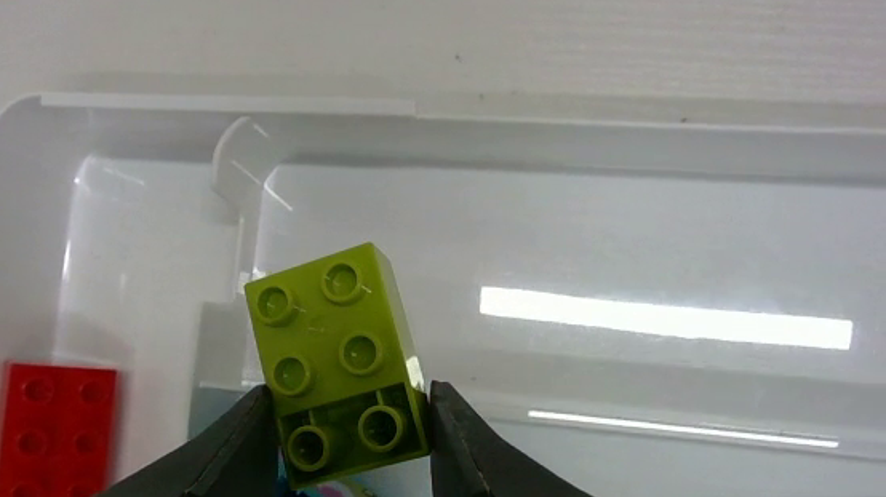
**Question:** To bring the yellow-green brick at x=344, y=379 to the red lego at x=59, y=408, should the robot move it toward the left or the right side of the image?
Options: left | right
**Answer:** left

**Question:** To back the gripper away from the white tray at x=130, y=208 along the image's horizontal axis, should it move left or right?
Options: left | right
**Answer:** right

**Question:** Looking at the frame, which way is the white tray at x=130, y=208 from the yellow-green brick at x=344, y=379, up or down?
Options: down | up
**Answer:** up

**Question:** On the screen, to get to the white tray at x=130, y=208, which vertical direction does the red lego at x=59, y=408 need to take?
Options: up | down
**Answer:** up

